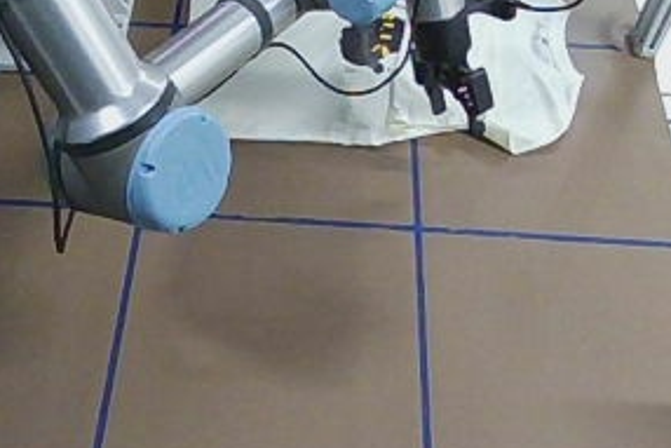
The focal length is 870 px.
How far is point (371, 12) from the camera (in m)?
0.988
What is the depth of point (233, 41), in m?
1.002
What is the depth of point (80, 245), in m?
1.219
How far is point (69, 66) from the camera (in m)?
0.716
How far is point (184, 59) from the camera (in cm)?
96.2
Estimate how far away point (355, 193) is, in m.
1.274
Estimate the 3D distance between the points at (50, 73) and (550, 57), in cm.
98.5
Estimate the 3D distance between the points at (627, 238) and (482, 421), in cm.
37.2
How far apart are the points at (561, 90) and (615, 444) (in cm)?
59.7
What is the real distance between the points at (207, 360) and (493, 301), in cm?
39.3
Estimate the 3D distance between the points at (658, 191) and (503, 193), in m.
0.227
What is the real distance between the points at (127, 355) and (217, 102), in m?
0.459
